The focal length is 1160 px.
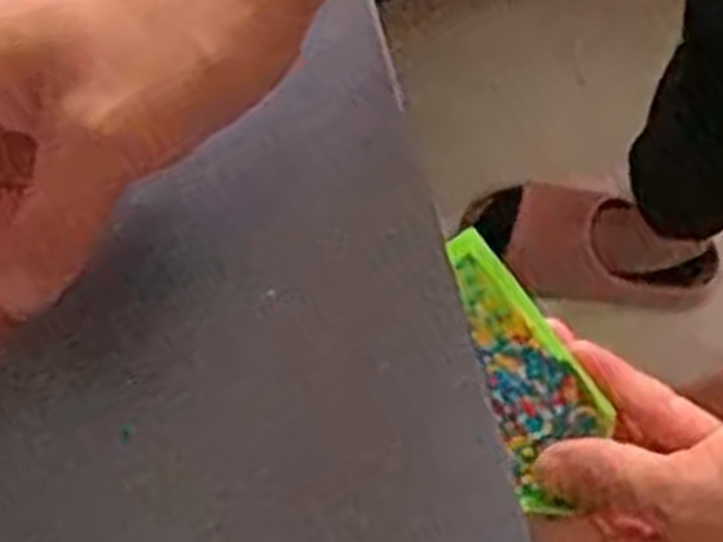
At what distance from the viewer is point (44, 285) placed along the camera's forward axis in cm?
30.4

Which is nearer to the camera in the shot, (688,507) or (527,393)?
(688,507)

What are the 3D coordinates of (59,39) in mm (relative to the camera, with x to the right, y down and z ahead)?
(-73, -56, 279)

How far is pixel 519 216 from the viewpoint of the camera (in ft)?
3.75

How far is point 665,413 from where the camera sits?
35.9cm

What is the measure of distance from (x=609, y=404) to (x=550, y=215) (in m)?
0.80

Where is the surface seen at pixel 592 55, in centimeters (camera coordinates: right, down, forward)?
(22.7, -21.1, 112.0)

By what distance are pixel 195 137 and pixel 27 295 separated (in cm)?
5.9

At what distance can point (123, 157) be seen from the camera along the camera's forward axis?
0.28 m

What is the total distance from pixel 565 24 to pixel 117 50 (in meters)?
0.89

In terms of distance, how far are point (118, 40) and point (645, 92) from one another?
3.049 ft

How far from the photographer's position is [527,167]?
1140 mm

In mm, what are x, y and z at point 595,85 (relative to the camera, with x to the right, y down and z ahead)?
(231, -183, 1128)

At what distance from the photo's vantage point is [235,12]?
0.28m

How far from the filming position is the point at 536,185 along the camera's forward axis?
1.15 m

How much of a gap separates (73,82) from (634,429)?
0.20 meters

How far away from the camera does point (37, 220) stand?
29.0 centimetres

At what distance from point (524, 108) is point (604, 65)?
0.09 metres

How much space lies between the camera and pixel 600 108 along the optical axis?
1.13m
